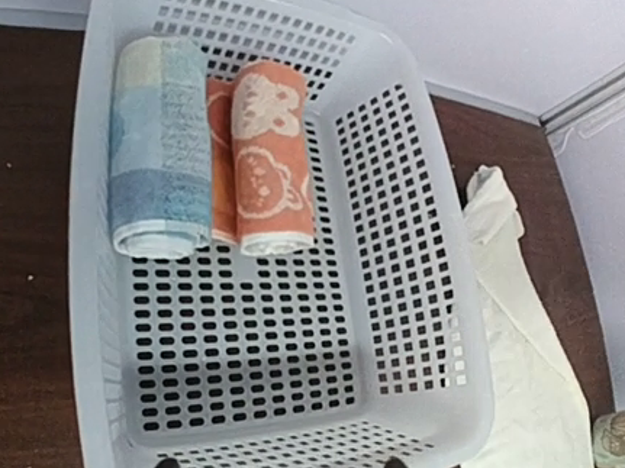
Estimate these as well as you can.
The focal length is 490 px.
Of the spot at pixel (34, 433) and the spot at pixel (309, 265), which one is farther from the camera?
Answer: spot at pixel (309, 265)
Estimate how far from the lens the spot at pixel (58, 55) is. [m] Roughly is fine. Digits only.
Answer: 0.34
Let me know the depth of the spot at pixel (306, 371). [m] Roughly is fine. Digits only.
Answer: 0.37
